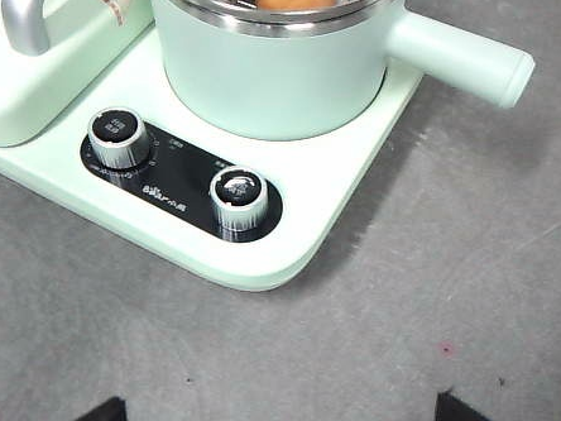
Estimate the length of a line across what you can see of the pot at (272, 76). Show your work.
Physical size ≈ 21.5 cm
Opposite edges: (163, 58), (531, 58)
Size in the image = 531 - 163 = 368 px
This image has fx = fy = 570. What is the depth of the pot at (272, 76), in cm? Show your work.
Distance = focal length · physical size / size in the image = 570 · 21.5 / 368 = 33.3 cm
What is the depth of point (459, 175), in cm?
42.6
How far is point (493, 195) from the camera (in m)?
0.418
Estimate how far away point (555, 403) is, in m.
0.347
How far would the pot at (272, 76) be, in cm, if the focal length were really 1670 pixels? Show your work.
Distance = focal length · physical size / size in the image = 1670 · 21.5 / 368 = 97.6 cm
